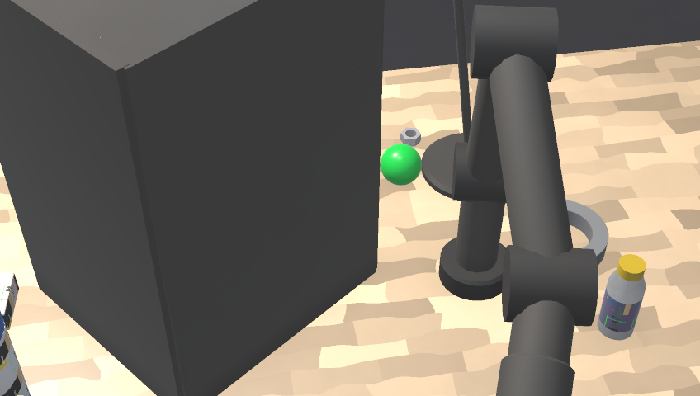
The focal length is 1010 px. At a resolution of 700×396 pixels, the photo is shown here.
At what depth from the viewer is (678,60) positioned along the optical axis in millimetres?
1616

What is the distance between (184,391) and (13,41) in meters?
0.409

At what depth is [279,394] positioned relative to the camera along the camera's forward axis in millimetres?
1143

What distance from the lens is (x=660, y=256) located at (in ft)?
4.268

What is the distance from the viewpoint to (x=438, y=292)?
125.5 cm

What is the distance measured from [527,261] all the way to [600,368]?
37.4 cm

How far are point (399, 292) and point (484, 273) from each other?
107mm

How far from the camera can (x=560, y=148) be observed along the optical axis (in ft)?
4.780

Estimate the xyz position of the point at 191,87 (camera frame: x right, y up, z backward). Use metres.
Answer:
(-0.135, 0.095, -0.867)

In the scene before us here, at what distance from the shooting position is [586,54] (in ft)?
5.347

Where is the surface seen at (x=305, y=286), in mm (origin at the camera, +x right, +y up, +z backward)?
(-51, -102, -1170)

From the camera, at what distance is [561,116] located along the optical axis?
151.1 centimetres

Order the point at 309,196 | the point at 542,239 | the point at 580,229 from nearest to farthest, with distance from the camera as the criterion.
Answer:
1. the point at 542,239
2. the point at 309,196
3. the point at 580,229

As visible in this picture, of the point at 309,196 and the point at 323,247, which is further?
the point at 323,247

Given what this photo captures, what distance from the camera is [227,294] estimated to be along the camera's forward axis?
105.9 cm

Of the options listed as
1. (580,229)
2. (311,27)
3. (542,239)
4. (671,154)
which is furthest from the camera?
(671,154)

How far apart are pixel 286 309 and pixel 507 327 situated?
268 millimetres

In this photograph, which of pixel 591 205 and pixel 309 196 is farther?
pixel 591 205

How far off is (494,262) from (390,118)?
0.357 metres

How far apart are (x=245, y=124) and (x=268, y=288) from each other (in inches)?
9.34

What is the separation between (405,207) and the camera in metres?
1.367

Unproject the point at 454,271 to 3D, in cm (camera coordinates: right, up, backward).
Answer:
(12.7, -9.0, -123.3)

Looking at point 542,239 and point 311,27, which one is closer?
point 542,239
